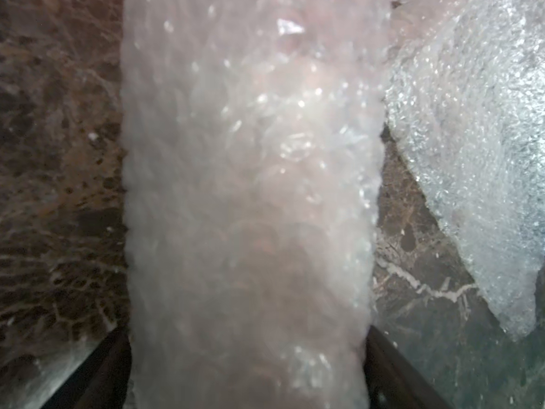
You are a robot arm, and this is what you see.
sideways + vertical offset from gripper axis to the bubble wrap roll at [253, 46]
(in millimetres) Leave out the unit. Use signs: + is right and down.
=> (3, -79)
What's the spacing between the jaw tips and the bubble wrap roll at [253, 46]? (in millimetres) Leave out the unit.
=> 79
